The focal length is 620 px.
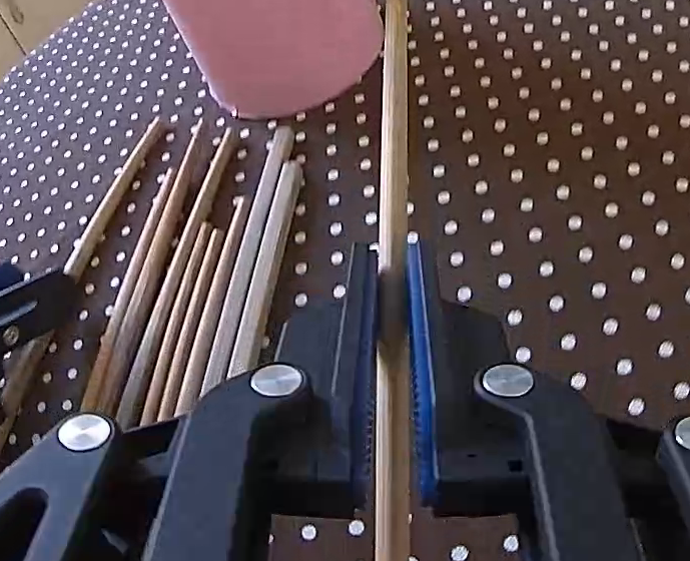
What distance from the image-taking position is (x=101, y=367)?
0.19m

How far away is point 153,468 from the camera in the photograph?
3.14 inches

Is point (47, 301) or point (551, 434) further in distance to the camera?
point (47, 301)

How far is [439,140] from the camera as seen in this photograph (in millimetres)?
208

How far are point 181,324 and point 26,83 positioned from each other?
236 mm

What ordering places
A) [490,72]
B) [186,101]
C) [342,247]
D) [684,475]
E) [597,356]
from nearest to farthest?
[684,475], [597,356], [342,247], [490,72], [186,101]

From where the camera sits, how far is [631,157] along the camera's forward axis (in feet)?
0.58

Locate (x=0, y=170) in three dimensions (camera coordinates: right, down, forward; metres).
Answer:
(-0.182, -0.046, 0.286)

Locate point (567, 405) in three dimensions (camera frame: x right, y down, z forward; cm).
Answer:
(2.9, 1.8, 7.9)

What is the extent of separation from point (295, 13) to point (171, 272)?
10.2 centimetres

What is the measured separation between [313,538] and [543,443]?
0.312ft

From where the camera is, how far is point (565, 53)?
8.28 inches

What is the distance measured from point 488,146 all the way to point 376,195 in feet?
0.14

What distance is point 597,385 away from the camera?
147 mm

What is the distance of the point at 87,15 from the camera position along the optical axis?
1.174 feet

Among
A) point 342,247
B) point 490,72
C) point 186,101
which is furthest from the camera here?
point 186,101

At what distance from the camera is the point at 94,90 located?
300mm

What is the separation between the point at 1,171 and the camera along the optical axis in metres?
0.28

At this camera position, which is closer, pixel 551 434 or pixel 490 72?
pixel 551 434

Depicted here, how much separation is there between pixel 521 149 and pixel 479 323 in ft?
0.36

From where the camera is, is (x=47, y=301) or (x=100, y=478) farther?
(x=47, y=301)

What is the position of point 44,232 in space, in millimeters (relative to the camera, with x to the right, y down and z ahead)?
(-130, -14, 247)
